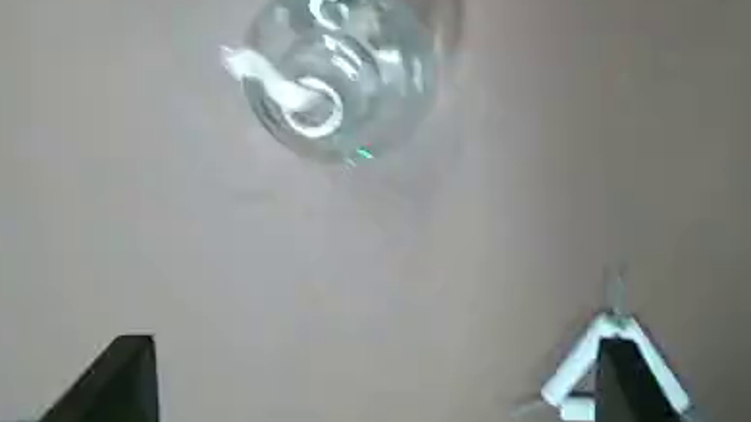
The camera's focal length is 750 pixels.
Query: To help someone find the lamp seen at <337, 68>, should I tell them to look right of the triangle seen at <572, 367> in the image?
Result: no
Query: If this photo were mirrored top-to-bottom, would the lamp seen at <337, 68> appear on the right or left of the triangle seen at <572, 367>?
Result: left
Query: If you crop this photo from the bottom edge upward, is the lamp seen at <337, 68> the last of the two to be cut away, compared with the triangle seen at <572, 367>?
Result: yes
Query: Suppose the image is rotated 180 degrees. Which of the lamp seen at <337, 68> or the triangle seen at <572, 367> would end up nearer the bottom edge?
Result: the lamp
